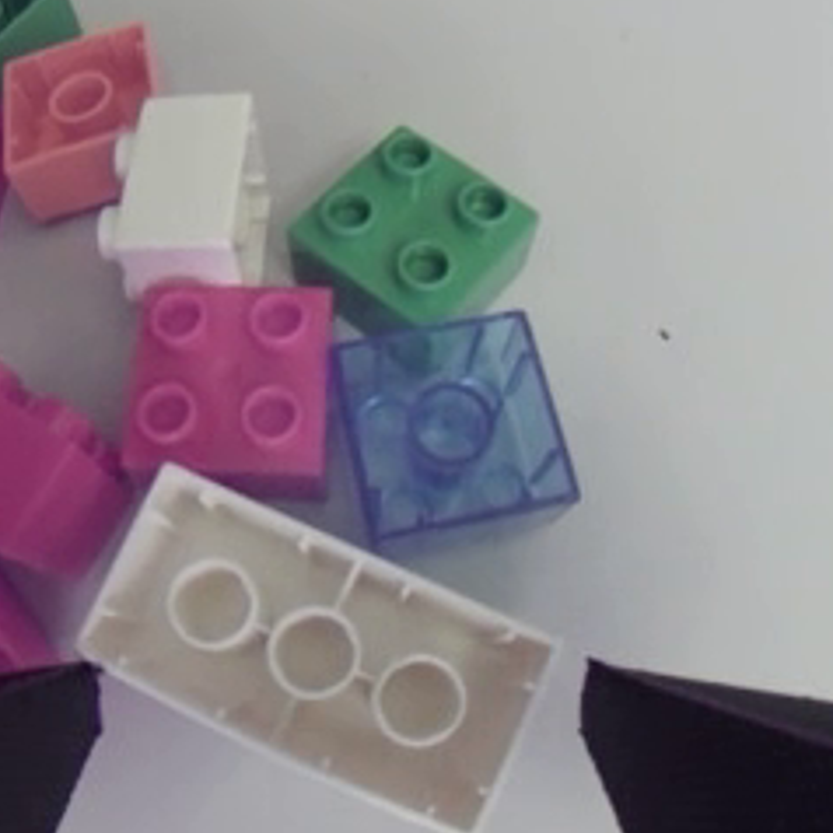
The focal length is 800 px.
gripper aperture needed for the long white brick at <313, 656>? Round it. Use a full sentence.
The long white brick at <313, 656> has a width of 3 centimetres.
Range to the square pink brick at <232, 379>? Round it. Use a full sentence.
The square pink brick at <232, 379> has a depth from the camera of 12 centimetres.
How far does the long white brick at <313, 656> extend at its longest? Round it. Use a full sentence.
At its longest, the long white brick at <313, 656> measures roughly 6 centimetres.
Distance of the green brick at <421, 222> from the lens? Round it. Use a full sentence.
The camera's distance to the green brick at <421, 222> comes out to 13 centimetres.
